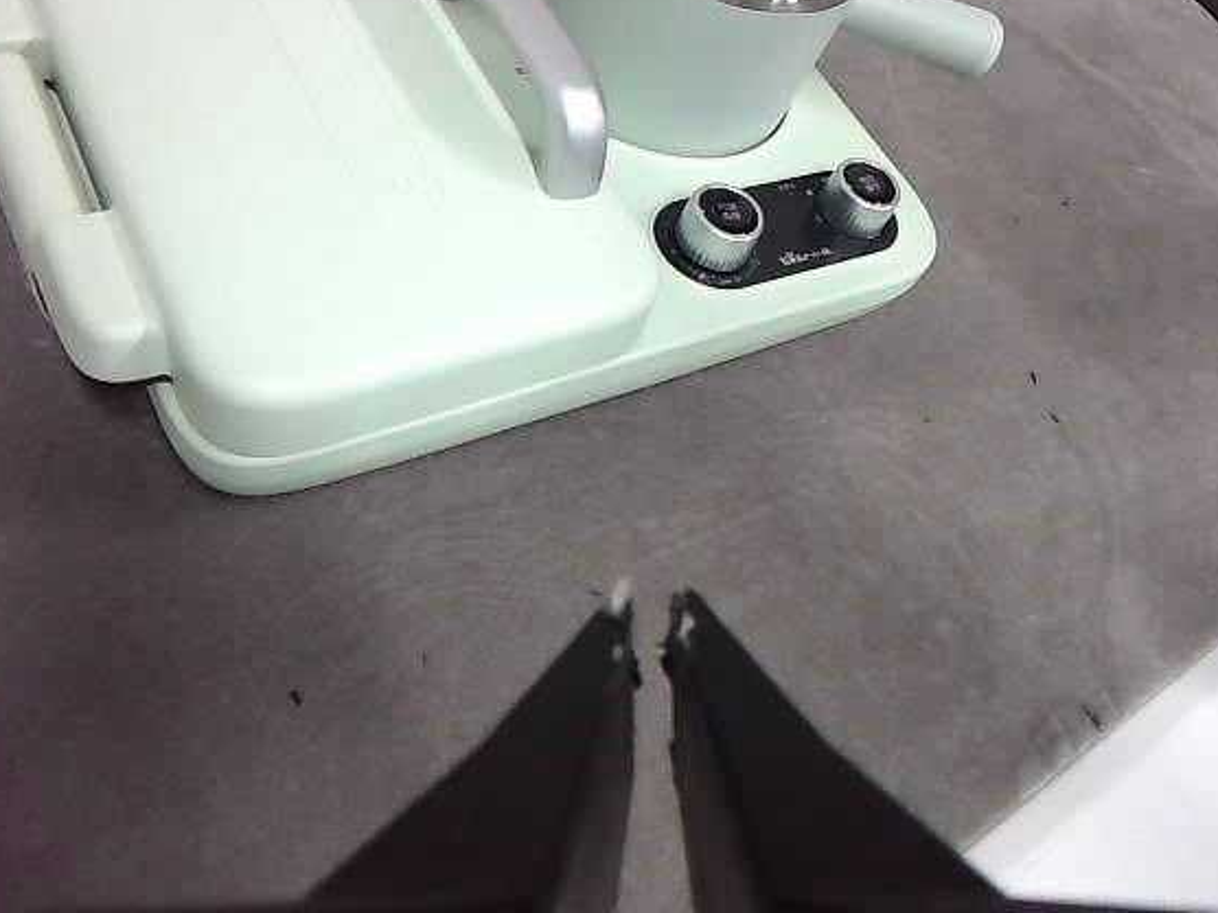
Any idea how wide the knob at (721, 222) is? Measure in millimeters.
32 millimeters

Range to the knob at (721, 222)? Measure in millimeters.
413 millimeters

